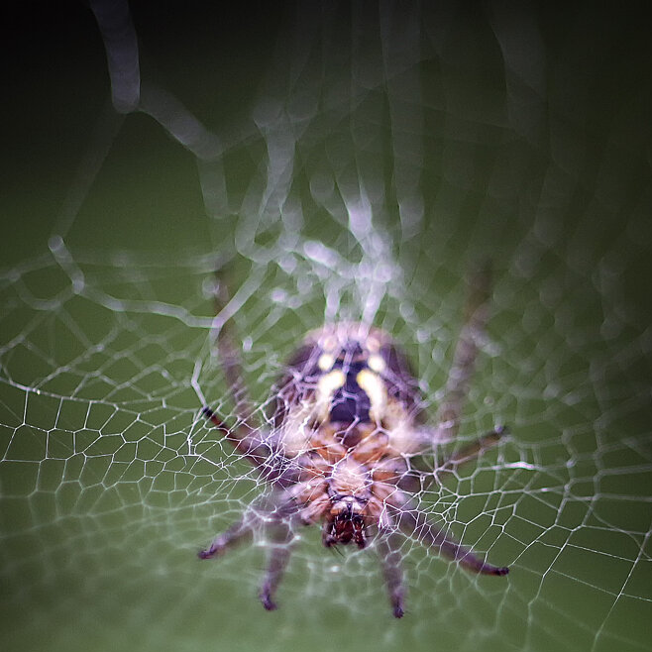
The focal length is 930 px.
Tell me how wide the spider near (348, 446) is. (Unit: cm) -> 1.9 cm
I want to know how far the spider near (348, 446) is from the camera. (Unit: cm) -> 5.2 cm
